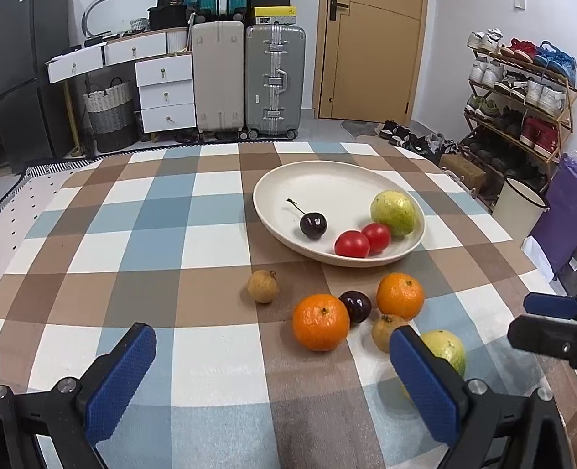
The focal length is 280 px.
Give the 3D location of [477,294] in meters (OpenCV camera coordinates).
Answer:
(0.215, 0.065, 0.261)

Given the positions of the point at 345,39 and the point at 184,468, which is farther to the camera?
the point at 345,39

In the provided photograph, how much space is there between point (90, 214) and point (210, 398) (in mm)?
301

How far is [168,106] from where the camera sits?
1.60 metres

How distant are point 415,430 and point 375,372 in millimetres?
60

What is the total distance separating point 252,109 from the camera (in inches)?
67.37

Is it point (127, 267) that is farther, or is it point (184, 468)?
point (127, 267)

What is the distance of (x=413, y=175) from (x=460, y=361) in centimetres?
41.0

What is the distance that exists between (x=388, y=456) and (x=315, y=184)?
1.147 ft

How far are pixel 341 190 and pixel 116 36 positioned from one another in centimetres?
205.5

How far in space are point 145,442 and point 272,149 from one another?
1.629 feet

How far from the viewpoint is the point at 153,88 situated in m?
1.50

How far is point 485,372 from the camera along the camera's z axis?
0.18 metres

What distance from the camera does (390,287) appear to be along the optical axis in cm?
22.2

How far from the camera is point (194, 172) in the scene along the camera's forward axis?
0.43 metres

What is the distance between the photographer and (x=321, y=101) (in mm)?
2270

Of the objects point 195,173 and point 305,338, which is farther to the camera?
point 195,173

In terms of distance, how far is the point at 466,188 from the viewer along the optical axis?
4.271 ft

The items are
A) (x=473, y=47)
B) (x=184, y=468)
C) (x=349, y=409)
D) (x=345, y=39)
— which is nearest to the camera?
(x=184, y=468)

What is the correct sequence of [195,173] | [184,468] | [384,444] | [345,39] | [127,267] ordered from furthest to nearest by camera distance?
[345,39], [195,173], [127,267], [384,444], [184,468]

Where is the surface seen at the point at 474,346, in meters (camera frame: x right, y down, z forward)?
(0.177, 0.102, 0.206)

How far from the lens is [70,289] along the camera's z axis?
22.2 cm

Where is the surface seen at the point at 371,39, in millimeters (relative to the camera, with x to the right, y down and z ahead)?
(741, -1693, 1941)
